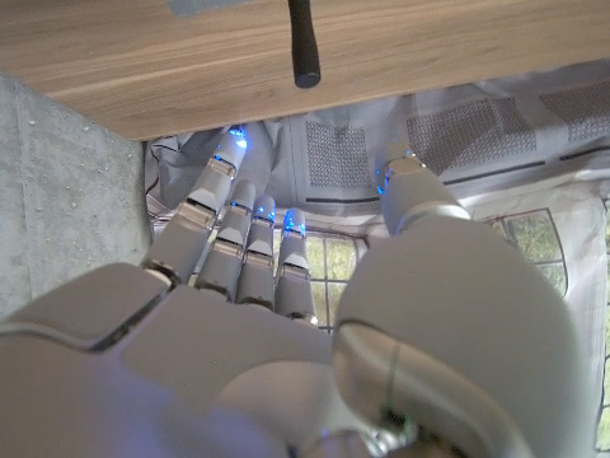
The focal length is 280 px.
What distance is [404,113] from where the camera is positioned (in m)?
0.508

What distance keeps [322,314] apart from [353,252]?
105 mm

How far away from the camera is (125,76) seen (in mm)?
335

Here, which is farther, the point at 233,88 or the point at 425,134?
the point at 425,134

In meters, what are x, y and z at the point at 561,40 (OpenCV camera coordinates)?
(0.344, -0.236, 0.421)

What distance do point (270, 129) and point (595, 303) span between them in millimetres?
542

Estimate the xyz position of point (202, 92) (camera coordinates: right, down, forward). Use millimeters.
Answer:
(-146, -178, 393)

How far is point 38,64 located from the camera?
0.291 meters

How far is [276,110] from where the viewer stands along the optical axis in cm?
47.7

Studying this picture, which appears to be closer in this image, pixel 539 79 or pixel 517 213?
pixel 517 213

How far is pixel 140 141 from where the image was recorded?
1.786 feet

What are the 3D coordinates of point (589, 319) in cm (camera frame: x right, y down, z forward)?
(39.5, 11.8, 42.5)

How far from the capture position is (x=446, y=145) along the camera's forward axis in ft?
1.581

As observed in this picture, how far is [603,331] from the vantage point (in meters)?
0.427

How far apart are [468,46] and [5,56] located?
54.0 centimetres

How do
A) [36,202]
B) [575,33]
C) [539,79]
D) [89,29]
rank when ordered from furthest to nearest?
[539,79]
[575,33]
[36,202]
[89,29]

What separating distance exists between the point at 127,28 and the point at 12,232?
241mm

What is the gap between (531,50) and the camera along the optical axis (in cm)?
43.1

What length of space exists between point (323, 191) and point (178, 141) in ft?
0.926

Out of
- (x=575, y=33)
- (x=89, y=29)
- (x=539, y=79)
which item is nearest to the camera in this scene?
(x=89, y=29)

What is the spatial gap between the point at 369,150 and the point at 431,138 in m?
0.100

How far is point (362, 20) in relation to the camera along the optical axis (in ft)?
1.041

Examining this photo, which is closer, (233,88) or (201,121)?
(233,88)
